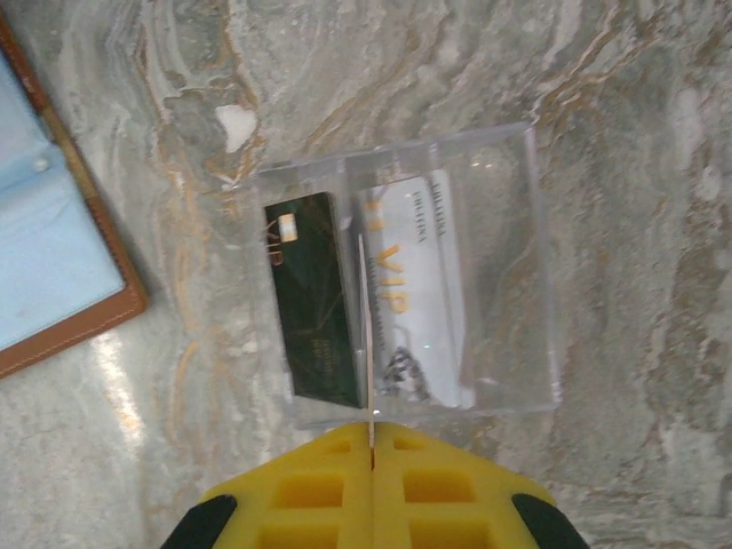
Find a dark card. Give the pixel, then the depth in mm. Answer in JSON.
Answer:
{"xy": [309, 303], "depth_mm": 180}

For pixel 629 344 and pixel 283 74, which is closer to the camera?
pixel 283 74

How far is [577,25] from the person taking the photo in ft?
0.694

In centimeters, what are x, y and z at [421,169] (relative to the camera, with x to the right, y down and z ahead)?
(2.6, -5.0, 21.3)

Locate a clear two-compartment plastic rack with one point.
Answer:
(509, 275)

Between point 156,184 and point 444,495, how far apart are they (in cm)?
19.1

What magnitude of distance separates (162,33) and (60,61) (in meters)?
0.048

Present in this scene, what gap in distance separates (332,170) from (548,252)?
0.371 feet

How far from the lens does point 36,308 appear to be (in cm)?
19.8

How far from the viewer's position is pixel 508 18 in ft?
0.688

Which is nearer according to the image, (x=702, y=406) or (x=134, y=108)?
(x=134, y=108)

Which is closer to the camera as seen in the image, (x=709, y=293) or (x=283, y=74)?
(x=283, y=74)

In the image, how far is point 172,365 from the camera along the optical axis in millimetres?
215

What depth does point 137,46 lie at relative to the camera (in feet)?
0.661

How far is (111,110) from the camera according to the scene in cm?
20.3

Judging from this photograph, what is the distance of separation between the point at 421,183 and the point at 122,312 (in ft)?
0.486

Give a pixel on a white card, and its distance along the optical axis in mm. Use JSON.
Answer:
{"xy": [418, 297], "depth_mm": 168}

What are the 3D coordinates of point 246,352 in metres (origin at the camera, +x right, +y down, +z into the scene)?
(-0.059, 0.038, 0.216)

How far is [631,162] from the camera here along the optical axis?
0.718ft

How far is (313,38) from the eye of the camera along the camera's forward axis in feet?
0.674
